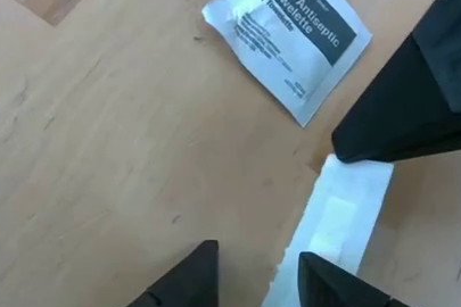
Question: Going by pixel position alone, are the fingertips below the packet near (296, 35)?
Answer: Yes.

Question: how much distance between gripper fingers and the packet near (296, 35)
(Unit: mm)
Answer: Around 73 millimeters, I'd say.

